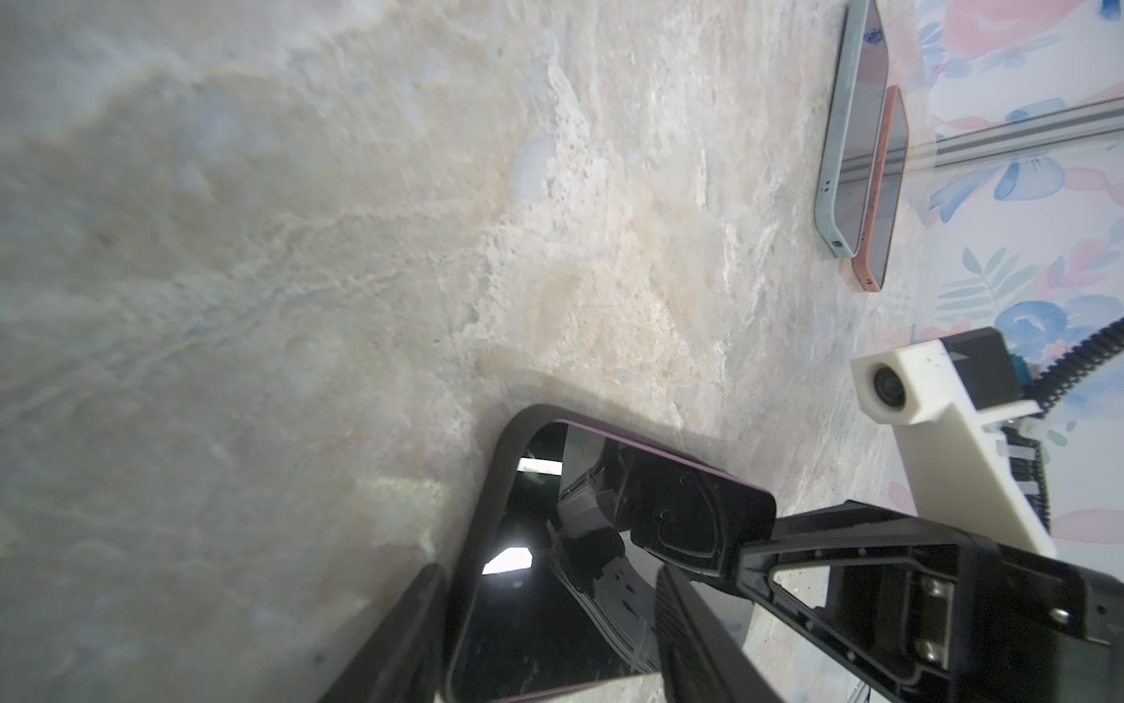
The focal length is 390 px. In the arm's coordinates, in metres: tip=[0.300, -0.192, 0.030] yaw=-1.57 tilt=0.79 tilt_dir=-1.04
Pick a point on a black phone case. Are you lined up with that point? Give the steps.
Black phone case: pixel (493, 487)
Spot straight below the gripper: (515, 562)
Error right in the image: about -0.004 m
Error up in the image: about 0.018 m
Image right, in the arm's axes = (cos(yaw), sin(yaw)) = (cos(-1.57), sin(-1.57)) = (0.001, -1.000)
Image up, in the arm's axes = (-sin(yaw), cos(yaw)) = (1.000, 0.001)
Move = error right * image right + error up * image up = -0.004 * (0.001, -1.000) + 0.018 * (1.000, 0.001) = (0.018, 0.004) m
Goal = tip + move = (0.300, -0.192) + (0.018, 0.004) = (0.318, -0.188) m
Distance to move = sqrt(0.018^2 + 0.004^2) = 0.018 m
Lined up (within 0.02 m)? 0.018 < 0.02, so yes
